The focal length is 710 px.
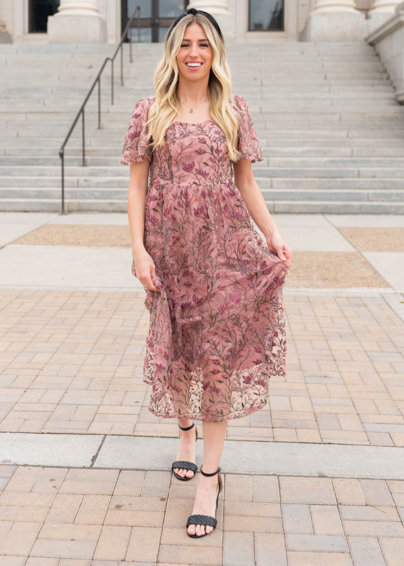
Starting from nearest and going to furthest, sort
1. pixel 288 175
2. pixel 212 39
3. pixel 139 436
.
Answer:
pixel 212 39 < pixel 139 436 < pixel 288 175

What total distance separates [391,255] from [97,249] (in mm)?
3365

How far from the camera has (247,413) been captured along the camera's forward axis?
294cm

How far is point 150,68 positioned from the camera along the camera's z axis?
1684 cm

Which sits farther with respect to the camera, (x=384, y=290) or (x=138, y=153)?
(x=384, y=290)

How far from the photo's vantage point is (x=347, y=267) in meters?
7.45

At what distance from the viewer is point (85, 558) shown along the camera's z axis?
2.54m

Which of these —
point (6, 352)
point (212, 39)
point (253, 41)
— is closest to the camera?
point (212, 39)

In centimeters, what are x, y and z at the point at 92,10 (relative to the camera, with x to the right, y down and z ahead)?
(-306, -763, 1997)

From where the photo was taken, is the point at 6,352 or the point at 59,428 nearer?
the point at 59,428

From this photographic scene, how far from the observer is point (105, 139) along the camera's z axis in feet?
44.6

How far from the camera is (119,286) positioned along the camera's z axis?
21.5 ft

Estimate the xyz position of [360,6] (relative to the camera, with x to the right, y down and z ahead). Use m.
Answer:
(4.80, -8.38, 21.62)

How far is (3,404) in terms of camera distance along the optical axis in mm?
3889

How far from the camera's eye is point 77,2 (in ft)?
65.4

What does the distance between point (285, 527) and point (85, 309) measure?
133 inches

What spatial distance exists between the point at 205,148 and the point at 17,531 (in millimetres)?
1626

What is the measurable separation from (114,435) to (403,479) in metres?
1.38

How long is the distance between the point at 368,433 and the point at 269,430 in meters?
0.50

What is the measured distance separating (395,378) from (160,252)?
2.12 m

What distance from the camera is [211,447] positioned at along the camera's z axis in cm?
288

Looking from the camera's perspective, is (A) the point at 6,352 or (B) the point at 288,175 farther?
(B) the point at 288,175

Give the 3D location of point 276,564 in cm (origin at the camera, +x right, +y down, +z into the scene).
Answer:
(26, 99, 252)
